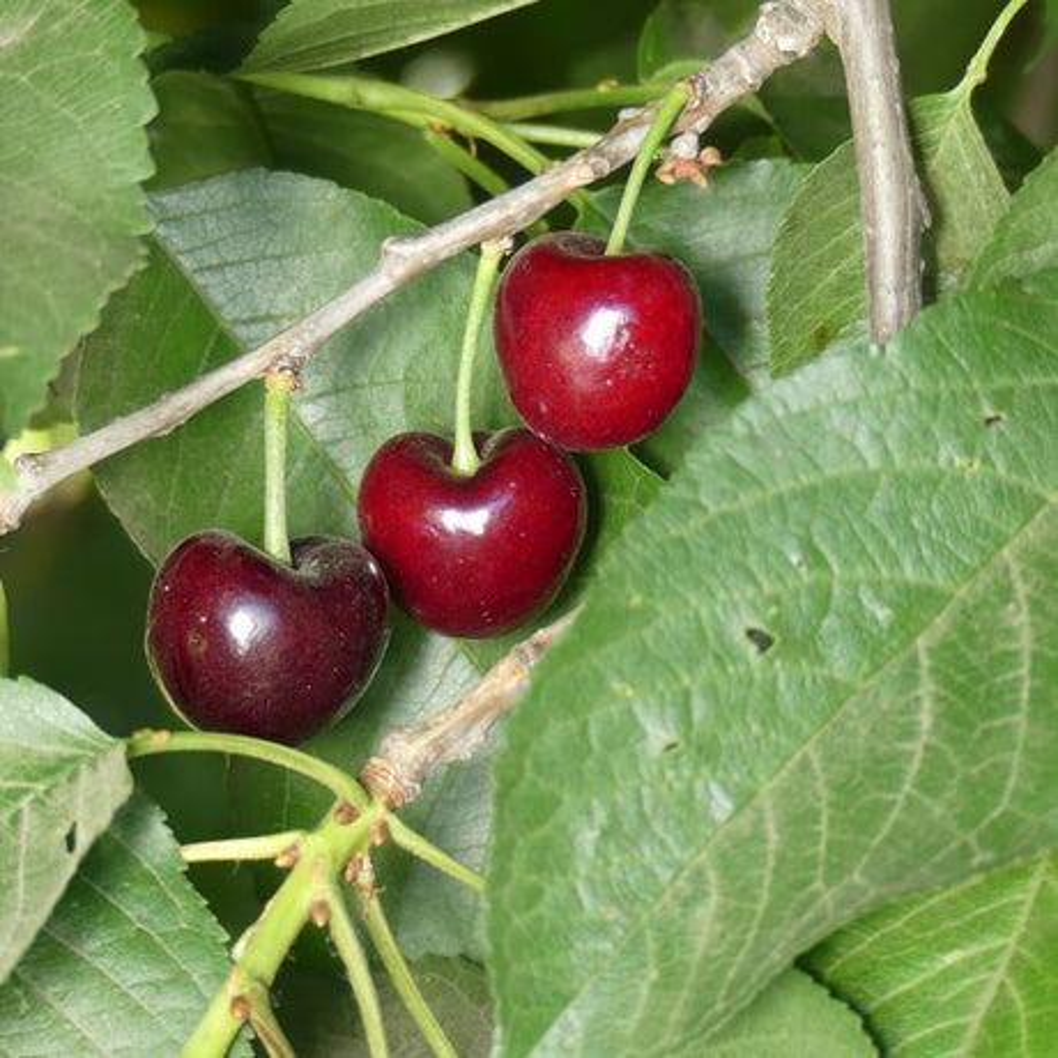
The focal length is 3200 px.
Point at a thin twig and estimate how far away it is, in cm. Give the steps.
Position in the image: (456, 723)
Edges: (373, 794), (578, 612)
Apparent span = √((578 - 373)² + (794 - 612)²) = 274 px
True span ≈ 2.7 cm
Depth = focal length · true span / apparent span = 3200 · 2.7 / 274 = 31.5 cm
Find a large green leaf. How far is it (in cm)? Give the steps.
Position in the image: (334, 435)
Edges: (217, 180), (472, 946)
Apparent span = √((472 - 217)² + (946 - 180)²) = 807 px
True span ≈ 8.8 cm
Depth = focal length · true span / apparent span = 3200 · 8.8 / 807 = 34.9 cm
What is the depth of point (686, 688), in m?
0.27
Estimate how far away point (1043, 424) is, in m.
0.28
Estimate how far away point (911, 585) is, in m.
0.27
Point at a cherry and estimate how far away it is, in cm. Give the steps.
Position in the image: (265, 633)
Edges: (148, 640), (387, 624)
Apparent span = √((387 - 148)² + (640 - 624)²) = 240 px
True span ≈ 2.4 cm
Depth = focal length · true span / apparent span = 3200 · 2.4 / 240 = 32.0 cm
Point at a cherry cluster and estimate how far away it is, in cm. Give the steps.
Position in the image: (433, 509)
Edges: (189, 721), (691, 284)
Apparent span = √((691 - 189)² + (721 - 284)²) = 666 px
True span ≈ 6.5 cm
Depth = focal length · true span / apparent span = 3200 · 6.5 / 666 = 31.2 cm
